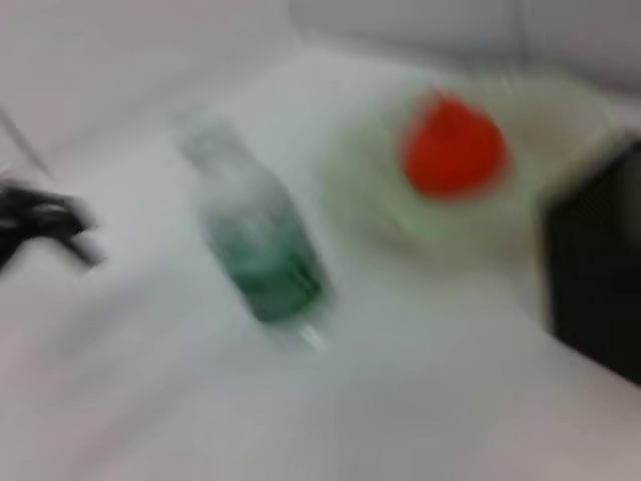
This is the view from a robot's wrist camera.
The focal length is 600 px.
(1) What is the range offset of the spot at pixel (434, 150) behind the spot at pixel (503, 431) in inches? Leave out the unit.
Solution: 5.3
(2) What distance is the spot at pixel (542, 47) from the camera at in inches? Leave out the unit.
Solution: 22.9
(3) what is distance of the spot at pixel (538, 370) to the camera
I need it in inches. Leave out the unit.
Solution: 13.9
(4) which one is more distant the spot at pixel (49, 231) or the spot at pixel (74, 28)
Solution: spot at pixel (74, 28)
